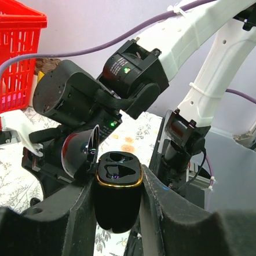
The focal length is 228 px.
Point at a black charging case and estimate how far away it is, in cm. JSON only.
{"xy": [118, 194], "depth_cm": 11.2}
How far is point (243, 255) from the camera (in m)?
0.03
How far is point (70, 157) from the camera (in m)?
0.12
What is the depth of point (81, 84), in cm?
25.8
